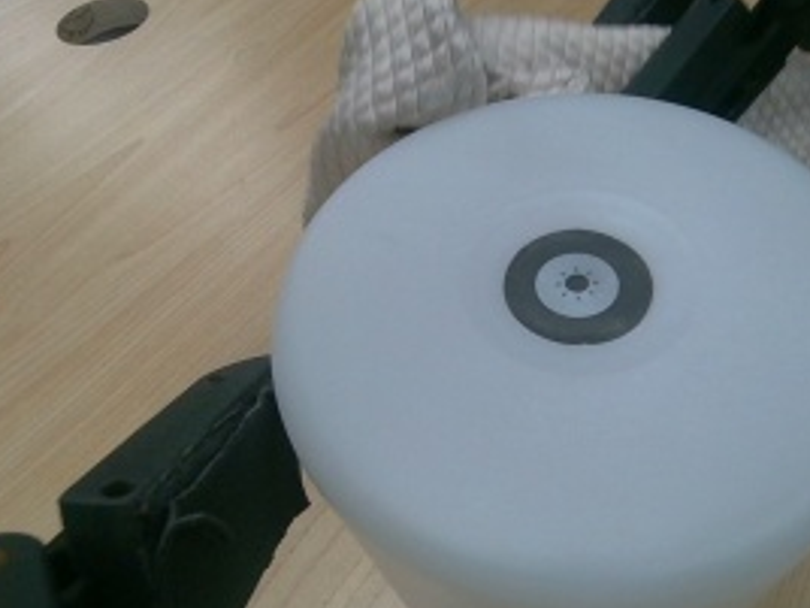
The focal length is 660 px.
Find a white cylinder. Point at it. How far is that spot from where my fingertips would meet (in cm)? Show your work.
Where the fingertips would meet: at (558, 391), depth ≈ 11.4 cm
White cylinder: at (593, 337), depth ≈ 7.0 cm
Forward = object depth − fingertip depth = 7.0 − 11.4 = -4.4 cm
Right of the fingertips ≈ 0.0 cm
Down from the fingertips ≈ -0.9 cm
Distance = √(forward² + right² + down²) = √((-4.4)² + 0.0² + (-0.9)²) = 4.5 cm
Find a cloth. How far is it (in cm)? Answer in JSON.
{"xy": [436, 62], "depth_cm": 11.5}
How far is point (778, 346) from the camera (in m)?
0.069
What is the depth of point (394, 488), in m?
0.062
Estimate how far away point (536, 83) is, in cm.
12.3
